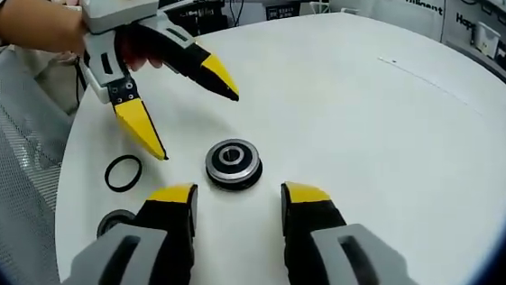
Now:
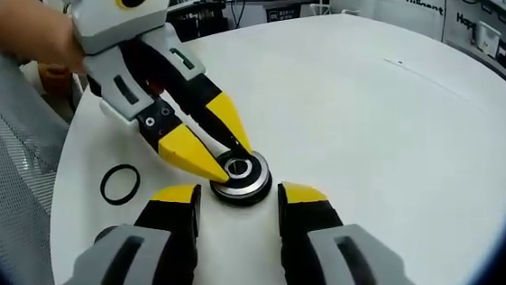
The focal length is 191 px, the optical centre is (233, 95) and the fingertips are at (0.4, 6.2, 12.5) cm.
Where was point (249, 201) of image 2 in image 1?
[240, 186]
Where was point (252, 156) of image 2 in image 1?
[244, 146]
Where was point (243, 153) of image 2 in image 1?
[237, 143]
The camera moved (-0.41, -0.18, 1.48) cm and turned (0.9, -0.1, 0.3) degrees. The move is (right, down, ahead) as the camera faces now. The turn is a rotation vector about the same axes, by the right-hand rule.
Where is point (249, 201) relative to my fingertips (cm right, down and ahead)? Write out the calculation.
Match in image 1: (240, 186)
Lens distortion: too large to triangulate
Estimated depth ≈ 11.3 cm
Right of the camera ≈ 1.1 cm
Down from the camera ≈ 7.1 cm
Offset = (right, down, depth) - fingertips = (1.1, 7.1, 11.3) - (0.4, 6.2, 12.5) = (0.7, 0.9, -1.2) cm
Would the fingertips close on that exact spot? yes
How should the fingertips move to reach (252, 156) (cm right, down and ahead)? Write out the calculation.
Match in image 1: (244, 146)
Lens distortion: small
Corrected for the turn = (244, 146) rotated by (-0.9, 0.1, -0.3) degrees = (245, 149)
Shift in x = 245 - 252 = -7 px, too small to triangulate
Estimated depth ≈ 13.1 cm
Right of the camera ≈ 1.3 cm
Down from the camera ≈ 4.4 cm
Offset = (right, down, depth) - fingertips = (1.3, 4.4, 13.1) - (0.4, 6.2, 12.5) = (0.9, -1.8, 0.6) cm
Would the fingertips close on that exact spot? no
